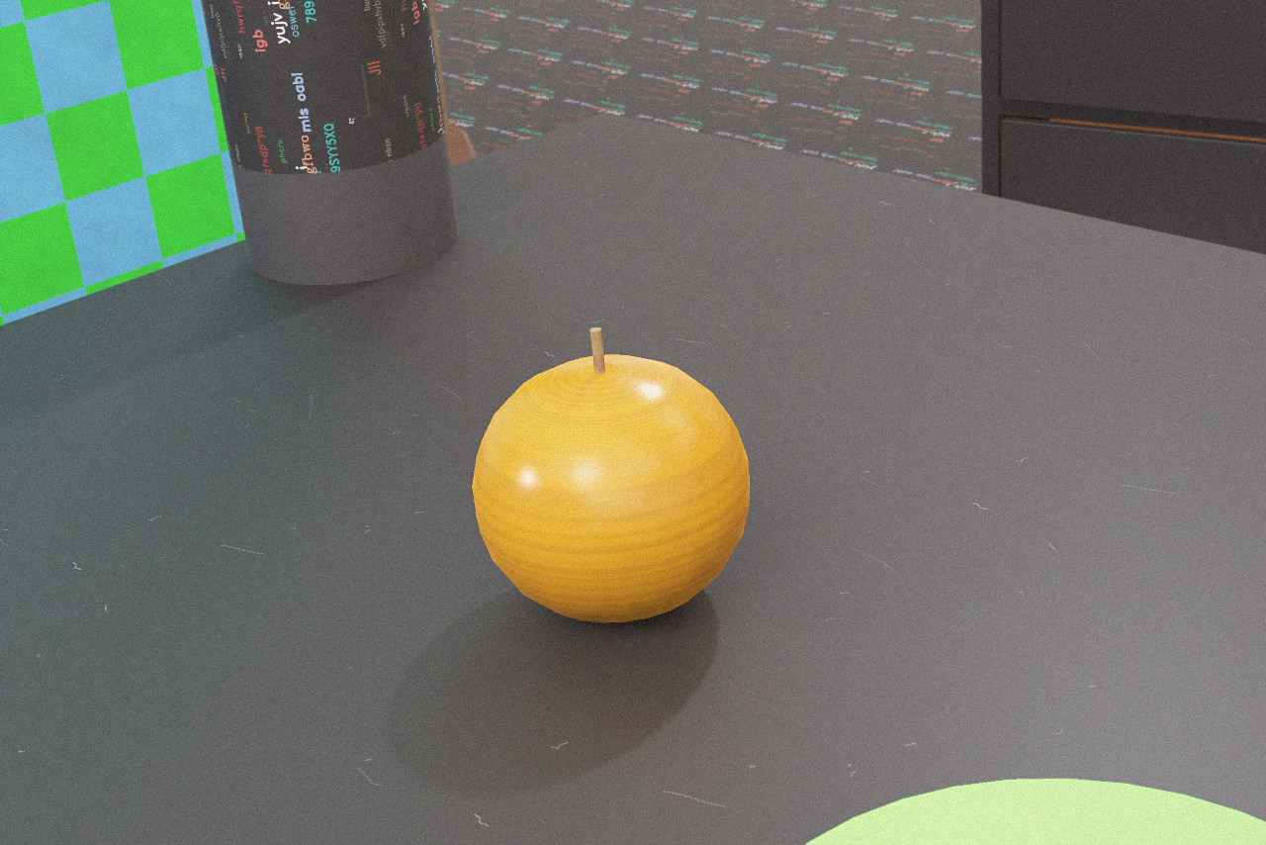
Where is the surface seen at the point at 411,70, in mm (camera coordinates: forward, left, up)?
(634, 75, 119)

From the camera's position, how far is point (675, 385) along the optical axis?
1.368 feet

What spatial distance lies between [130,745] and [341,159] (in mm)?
275

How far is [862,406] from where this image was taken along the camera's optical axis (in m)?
0.526

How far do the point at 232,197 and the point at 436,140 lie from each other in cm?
42.2

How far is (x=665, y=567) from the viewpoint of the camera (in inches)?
16.01

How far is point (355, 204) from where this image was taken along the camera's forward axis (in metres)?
0.637

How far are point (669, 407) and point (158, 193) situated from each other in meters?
0.669

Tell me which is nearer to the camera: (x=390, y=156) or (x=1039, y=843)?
(x=1039, y=843)

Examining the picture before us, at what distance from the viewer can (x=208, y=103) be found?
40.14 inches

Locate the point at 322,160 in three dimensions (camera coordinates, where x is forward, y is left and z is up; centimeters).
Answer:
(62.9, 10.4, 8.8)

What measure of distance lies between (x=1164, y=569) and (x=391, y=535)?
0.190 m

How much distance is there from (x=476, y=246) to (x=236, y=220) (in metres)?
0.418

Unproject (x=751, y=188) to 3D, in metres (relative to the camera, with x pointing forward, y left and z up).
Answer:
(0.703, -0.044, 0.087)

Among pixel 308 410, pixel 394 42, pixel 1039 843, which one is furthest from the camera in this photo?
pixel 394 42

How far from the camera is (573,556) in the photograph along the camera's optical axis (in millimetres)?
404

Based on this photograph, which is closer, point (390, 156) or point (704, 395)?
point (704, 395)

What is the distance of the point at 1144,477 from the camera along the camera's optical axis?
0.474m

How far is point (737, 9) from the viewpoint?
167.12 inches

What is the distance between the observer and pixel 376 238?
0.644 metres

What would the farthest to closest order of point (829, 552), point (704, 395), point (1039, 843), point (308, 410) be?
point (308, 410) → point (829, 552) → point (704, 395) → point (1039, 843)

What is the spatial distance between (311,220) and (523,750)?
0.296 meters
